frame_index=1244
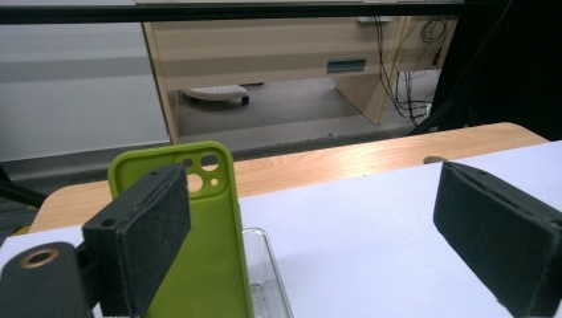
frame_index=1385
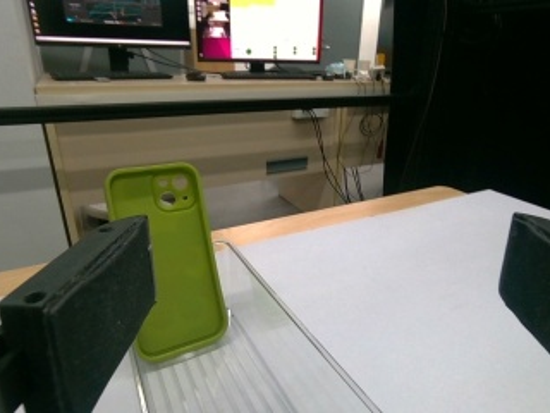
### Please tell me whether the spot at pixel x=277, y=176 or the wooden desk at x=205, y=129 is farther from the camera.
spot at pixel x=277, y=176

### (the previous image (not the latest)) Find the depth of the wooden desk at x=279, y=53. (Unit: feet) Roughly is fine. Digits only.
4

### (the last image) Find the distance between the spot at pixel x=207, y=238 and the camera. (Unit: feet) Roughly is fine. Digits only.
1

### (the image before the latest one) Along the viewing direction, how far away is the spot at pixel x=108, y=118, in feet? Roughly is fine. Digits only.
4

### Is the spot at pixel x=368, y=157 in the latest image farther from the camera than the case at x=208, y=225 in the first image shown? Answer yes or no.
Yes

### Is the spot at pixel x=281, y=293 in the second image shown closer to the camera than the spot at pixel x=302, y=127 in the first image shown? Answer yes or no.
Yes

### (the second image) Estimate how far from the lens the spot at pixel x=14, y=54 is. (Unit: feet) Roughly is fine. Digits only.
4

